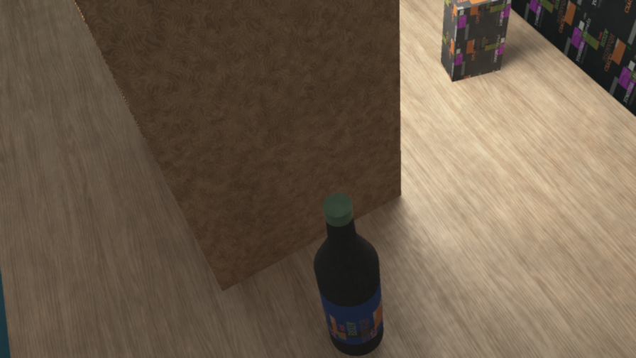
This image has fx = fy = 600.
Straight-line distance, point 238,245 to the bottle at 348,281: 23.2 centimeters.
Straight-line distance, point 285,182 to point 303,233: 13.2 centimeters.
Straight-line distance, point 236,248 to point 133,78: 33.7 centimeters.
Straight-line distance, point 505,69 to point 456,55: 11.7 centimeters.
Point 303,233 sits 90.5 centimeters from the camera.
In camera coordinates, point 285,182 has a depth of 80.1 centimeters.
